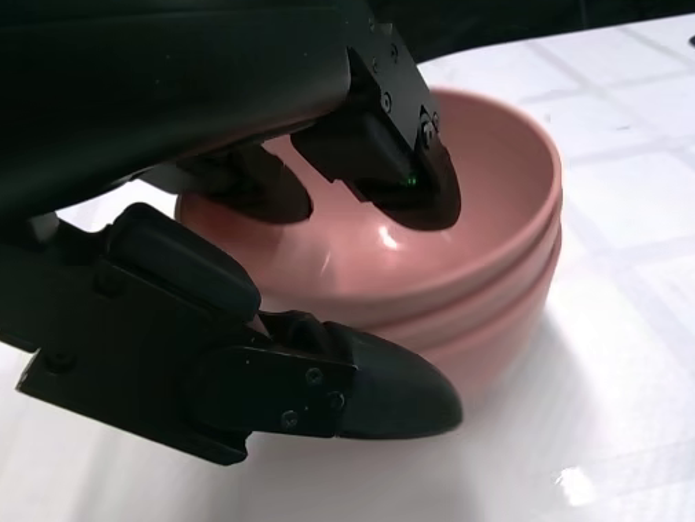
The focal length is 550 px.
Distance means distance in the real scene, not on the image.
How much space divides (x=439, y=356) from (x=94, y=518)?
0.436 feet

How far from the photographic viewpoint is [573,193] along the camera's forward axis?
0.306 metres

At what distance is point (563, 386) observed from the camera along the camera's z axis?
207mm

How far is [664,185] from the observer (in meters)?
0.302

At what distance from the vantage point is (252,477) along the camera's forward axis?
194 millimetres

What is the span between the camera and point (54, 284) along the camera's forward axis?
77 millimetres

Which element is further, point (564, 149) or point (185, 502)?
point (564, 149)

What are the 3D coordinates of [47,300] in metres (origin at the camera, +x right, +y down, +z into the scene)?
(-0.043, 0.006, 0.078)

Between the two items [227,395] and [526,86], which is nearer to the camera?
[227,395]

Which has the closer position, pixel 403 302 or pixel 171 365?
pixel 171 365

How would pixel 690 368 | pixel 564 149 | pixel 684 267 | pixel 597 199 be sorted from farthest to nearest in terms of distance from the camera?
pixel 564 149 → pixel 597 199 → pixel 684 267 → pixel 690 368

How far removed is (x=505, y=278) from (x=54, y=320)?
108 millimetres

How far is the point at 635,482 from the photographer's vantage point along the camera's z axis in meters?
0.175

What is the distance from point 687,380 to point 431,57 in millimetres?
650

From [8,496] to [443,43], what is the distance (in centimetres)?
72.5

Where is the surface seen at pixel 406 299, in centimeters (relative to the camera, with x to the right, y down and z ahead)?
(1.5, 0.9, 13.4)

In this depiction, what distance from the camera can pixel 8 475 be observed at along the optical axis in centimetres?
20.6

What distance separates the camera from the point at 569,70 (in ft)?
1.424

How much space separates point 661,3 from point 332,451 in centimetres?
85.6

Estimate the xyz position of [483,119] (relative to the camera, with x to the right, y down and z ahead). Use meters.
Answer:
(0.049, -0.051, 0.194)

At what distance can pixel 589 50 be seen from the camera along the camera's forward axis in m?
0.461

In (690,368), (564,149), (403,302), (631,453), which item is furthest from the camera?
(564,149)
